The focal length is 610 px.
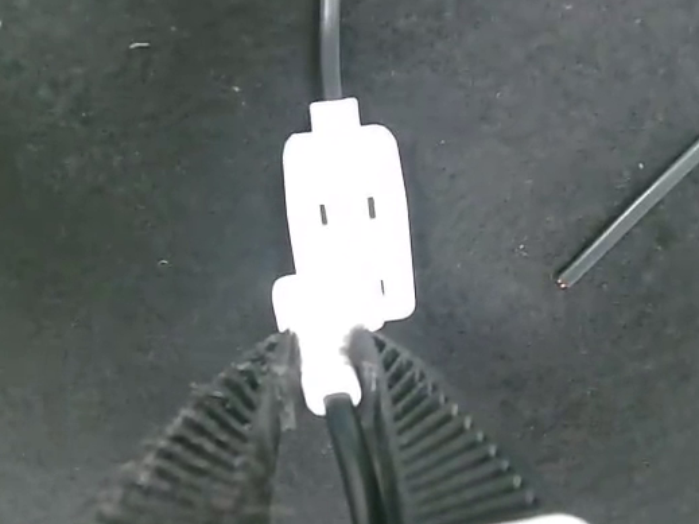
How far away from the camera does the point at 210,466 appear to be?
0.302 feet

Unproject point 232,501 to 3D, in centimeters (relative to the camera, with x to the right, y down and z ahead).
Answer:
(-1.6, 3.4, 8.6)

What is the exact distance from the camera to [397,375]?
0.115m

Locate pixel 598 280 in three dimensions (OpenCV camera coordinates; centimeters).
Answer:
(7.2, 0.5, 17.7)

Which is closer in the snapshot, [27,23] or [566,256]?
[27,23]

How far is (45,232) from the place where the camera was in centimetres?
16.4

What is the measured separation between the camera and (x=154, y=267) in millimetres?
169

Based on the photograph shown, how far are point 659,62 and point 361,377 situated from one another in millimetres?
114

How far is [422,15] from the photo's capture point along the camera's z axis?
15.2 cm

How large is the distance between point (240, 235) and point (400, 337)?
0.055m

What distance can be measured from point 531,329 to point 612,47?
80 millimetres

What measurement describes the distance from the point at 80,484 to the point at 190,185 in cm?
10.1

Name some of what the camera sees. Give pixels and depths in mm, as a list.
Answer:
- small white plastic plug (329, 363): 133 mm
- white rectangular outlet socket (346, 226): 145 mm
- black cloth table (104, 159): 159 mm

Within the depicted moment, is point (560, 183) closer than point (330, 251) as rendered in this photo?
No

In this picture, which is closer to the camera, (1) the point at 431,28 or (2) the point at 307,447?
(1) the point at 431,28

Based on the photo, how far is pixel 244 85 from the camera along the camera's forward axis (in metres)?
0.155

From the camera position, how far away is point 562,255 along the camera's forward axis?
6.84 inches

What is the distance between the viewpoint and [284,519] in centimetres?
19.8
